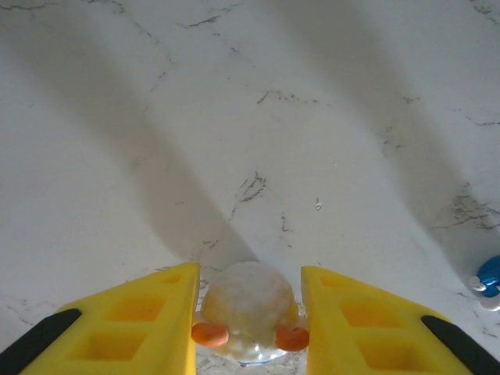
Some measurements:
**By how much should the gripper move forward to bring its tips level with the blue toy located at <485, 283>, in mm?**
15 mm

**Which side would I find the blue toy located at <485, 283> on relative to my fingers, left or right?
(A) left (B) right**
B

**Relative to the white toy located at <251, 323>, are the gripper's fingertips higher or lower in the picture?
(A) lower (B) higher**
B

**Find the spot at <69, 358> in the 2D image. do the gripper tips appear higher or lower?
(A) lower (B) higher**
B

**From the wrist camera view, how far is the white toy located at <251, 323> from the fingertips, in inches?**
0.5 in

